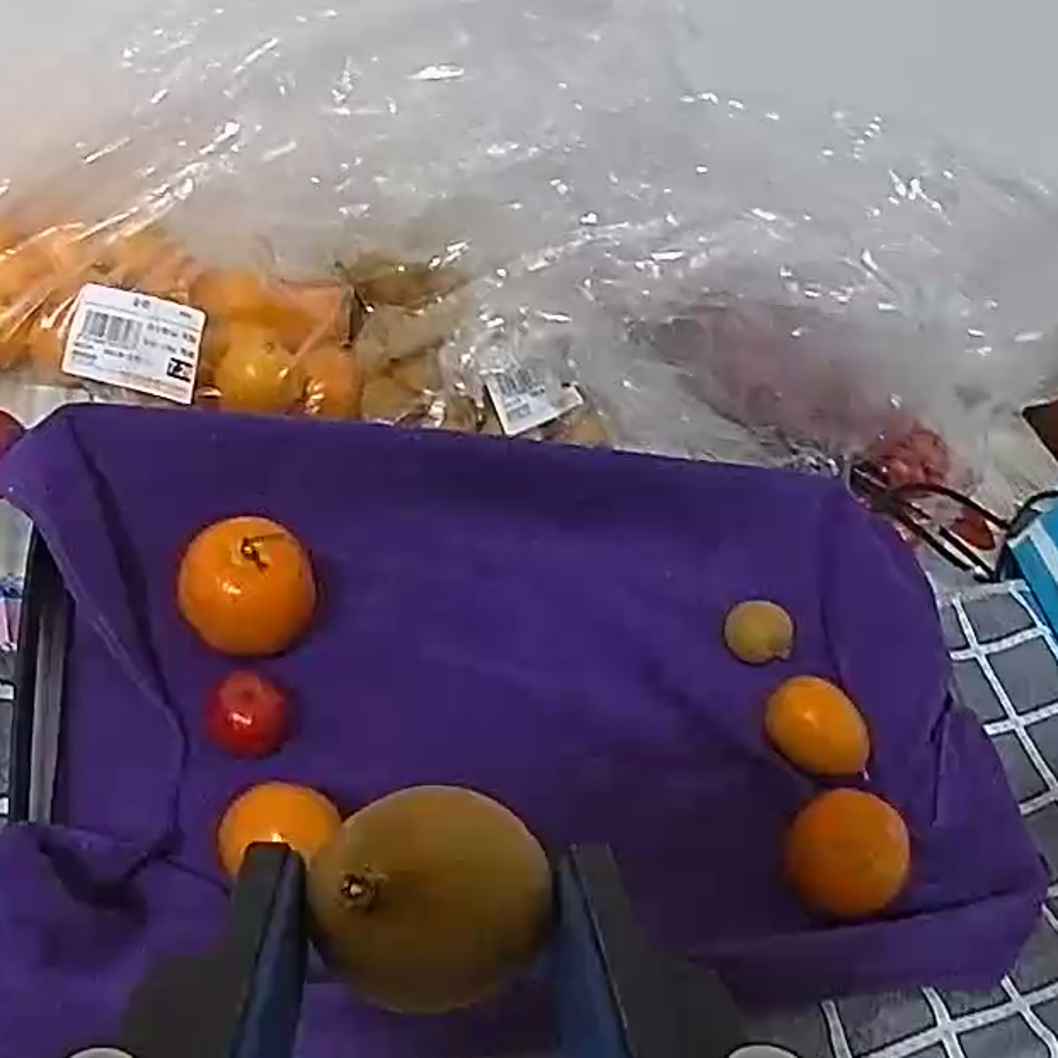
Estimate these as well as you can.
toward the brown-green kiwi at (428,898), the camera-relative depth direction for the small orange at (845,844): closer
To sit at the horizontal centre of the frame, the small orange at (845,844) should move left.
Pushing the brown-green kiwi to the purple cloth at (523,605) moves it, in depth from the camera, farther
